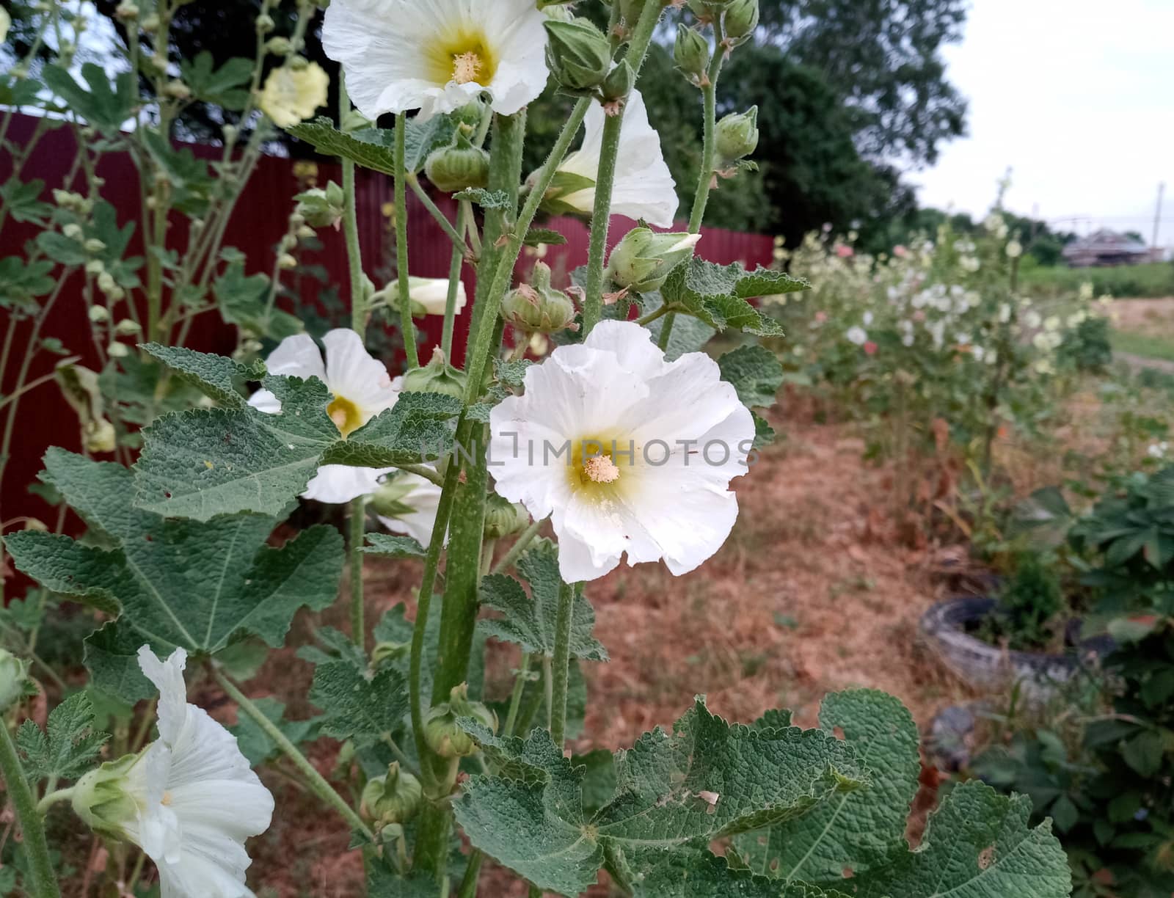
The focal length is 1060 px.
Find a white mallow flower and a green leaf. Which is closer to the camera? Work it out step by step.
White mallow flower: at (624, 451), depth ≈ 41.3 cm
Green leaf: at (276, 449), depth ≈ 37.1 cm
Comparison: 37.1 < 41.3
Closer to the camera: green leaf
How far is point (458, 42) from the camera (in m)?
0.416
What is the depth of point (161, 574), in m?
0.478
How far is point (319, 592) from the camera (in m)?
0.490
